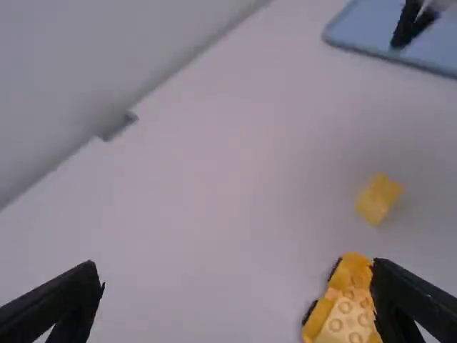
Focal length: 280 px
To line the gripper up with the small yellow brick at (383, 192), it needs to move sixteen centimetres to the right.
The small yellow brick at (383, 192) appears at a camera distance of thirty centimetres.
